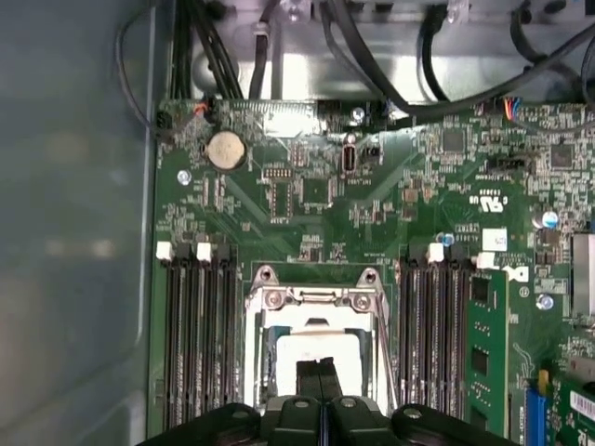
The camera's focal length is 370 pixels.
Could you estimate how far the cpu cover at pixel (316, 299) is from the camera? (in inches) It's 7.6 in away.
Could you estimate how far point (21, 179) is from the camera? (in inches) It's 4.4 in away.
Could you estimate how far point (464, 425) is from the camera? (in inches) It's 3.7 in away.
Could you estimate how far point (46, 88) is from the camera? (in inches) It's 4.8 in away.
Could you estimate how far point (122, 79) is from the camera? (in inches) It's 6.4 in away.
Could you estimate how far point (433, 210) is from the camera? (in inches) It's 7.8 in away.
